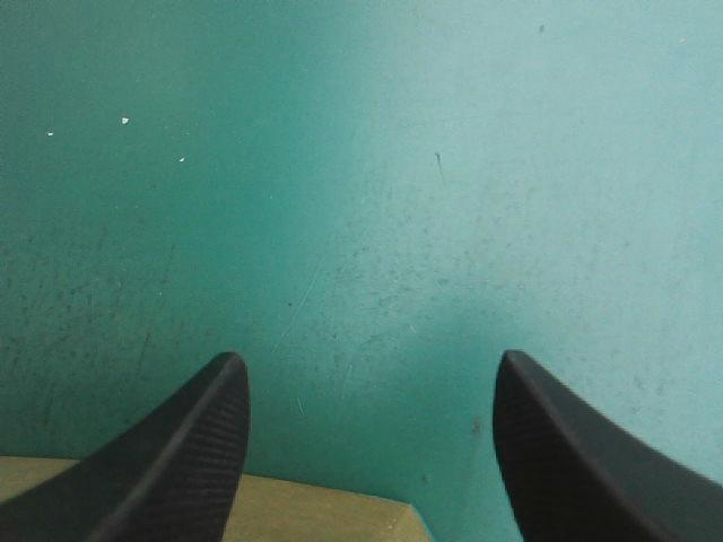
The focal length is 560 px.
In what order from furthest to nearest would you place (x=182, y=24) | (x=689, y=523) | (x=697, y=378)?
(x=182, y=24) > (x=697, y=378) > (x=689, y=523)

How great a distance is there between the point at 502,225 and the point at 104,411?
0.253m

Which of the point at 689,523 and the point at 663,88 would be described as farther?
the point at 663,88

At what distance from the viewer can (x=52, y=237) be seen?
35.1cm

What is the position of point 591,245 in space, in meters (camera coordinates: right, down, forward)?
(0.119, 0.000, 0.289)

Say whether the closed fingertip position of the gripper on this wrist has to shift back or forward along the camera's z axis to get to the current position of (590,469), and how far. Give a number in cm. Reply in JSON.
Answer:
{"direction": "back", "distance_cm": 4.6}

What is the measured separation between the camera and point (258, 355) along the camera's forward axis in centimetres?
31.7

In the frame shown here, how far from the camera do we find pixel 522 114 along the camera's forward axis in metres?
0.303

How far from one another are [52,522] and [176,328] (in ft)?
0.908

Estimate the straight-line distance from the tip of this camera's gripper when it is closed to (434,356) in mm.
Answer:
182

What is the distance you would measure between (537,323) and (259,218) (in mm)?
165

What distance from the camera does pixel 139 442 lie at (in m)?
0.084

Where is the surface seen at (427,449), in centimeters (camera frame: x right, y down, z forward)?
(3.5, 10.8, 29.4)

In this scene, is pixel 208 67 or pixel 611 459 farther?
pixel 208 67

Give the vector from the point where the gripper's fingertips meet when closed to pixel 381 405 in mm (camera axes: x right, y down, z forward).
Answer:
(10, 55, 179)

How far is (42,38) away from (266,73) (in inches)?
6.28

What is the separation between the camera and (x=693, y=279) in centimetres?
27.8

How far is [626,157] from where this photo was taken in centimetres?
29.0

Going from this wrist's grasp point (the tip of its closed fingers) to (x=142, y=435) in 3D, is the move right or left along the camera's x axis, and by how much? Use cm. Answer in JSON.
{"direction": "left", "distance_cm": 3.4}

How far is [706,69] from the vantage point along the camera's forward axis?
0.287 metres

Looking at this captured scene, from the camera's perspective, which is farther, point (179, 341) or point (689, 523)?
point (179, 341)

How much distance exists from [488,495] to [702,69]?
24.3 cm

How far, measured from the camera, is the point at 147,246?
0.338m

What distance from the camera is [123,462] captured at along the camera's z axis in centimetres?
7.8

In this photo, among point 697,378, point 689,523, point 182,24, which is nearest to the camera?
point 689,523

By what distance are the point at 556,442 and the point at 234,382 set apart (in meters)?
0.059

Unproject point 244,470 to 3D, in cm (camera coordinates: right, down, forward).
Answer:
(-6.4, 12.5, 31.0)
